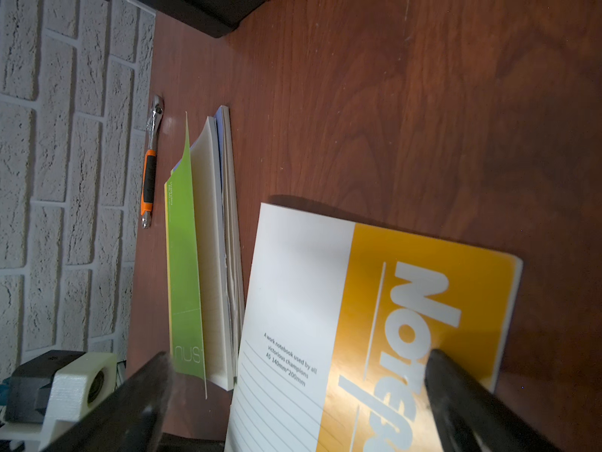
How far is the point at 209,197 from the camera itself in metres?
0.223

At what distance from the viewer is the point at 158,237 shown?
376mm

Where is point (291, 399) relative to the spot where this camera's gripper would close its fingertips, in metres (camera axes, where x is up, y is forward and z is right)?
(-0.047, 0.055, -0.007)

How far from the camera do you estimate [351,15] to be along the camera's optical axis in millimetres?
132

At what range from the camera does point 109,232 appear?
20.56 inches

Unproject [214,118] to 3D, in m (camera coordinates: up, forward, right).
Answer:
(0.093, 0.233, -0.080)

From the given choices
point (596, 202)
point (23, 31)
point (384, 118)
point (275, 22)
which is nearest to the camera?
point (596, 202)

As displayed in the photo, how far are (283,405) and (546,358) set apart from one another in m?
0.133

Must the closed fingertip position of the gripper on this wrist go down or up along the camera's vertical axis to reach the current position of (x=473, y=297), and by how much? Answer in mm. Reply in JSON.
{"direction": "up", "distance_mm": 26}

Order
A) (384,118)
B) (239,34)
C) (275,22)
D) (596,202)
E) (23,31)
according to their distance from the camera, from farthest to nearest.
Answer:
(23,31)
(239,34)
(275,22)
(384,118)
(596,202)

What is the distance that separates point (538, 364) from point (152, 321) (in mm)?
439

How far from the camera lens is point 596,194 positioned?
0.070 meters

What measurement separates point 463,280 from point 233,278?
0.518ft

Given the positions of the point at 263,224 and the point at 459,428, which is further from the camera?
the point at 263,224

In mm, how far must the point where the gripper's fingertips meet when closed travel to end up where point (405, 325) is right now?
45

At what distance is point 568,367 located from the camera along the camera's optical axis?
0.237ft

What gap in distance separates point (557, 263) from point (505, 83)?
0.185 feet

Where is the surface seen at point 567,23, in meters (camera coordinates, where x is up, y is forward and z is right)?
(0.056, 0.075, 0.080)

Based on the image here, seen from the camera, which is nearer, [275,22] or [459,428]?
[459,428]

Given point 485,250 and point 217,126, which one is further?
point 217,126

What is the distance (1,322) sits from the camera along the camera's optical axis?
1.424 feet

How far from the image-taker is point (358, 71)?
129mm

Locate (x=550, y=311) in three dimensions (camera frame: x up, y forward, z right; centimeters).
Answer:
(-2.3, 7.5, 7.4)

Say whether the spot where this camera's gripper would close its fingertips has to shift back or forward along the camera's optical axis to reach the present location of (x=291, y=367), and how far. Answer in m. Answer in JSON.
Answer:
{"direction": "forward", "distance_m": 0.057}

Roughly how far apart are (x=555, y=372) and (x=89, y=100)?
0.674m

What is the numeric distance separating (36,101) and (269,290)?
0.557 meters

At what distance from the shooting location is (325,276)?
137mm
